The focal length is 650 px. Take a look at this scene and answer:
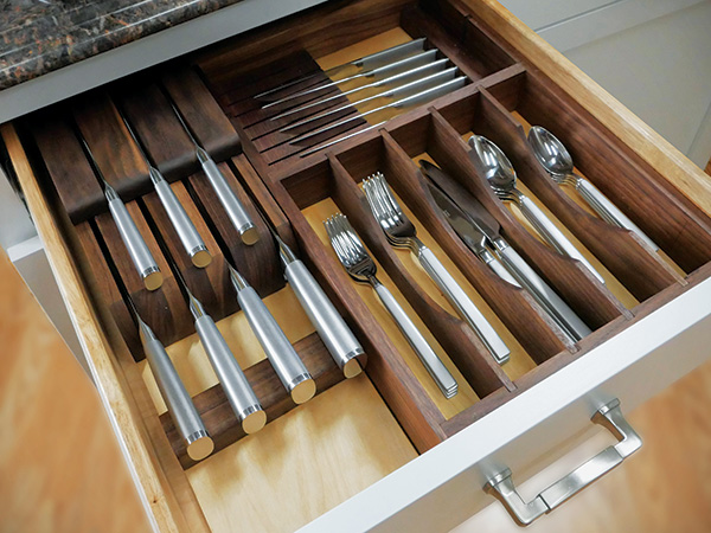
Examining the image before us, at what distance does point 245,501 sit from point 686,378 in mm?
792

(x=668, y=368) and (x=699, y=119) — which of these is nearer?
(x=668, y=368)

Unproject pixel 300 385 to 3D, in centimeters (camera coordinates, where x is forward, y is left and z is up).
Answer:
(59, 5, -11)

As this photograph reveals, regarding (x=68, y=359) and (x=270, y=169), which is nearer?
(x=270, y=169)

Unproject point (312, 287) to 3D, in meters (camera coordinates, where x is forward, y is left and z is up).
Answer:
(0.65, 0.04, -0.02)

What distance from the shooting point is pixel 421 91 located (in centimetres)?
87

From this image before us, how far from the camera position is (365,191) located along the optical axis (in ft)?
2.53

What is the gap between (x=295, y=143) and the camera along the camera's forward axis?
0.81 meters

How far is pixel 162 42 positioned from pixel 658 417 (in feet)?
2.78

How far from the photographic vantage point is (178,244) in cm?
68

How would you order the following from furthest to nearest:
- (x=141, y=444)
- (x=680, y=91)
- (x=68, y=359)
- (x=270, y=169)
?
1. (x=680, y=91)
2. (x=68, y=359)
3. (x=270, y=169)
4. (x=141, y=444)

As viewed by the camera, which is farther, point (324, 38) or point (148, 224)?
point (324, 38)

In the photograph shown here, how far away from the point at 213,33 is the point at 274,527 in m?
0.54

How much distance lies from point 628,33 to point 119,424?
1.21 m

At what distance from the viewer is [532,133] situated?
805 millimetres

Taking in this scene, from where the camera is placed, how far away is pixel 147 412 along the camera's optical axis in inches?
24.4

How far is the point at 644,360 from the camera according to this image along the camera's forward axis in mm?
546

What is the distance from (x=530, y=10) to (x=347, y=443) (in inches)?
31.7

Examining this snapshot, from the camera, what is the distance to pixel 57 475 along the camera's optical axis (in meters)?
1.00

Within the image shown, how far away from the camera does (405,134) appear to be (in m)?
0.79

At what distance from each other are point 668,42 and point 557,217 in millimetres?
878

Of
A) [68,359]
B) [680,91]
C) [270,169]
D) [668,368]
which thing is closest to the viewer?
[668,368]

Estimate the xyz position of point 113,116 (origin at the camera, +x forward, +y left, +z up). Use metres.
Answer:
(0.76, 0.29, 0.18)
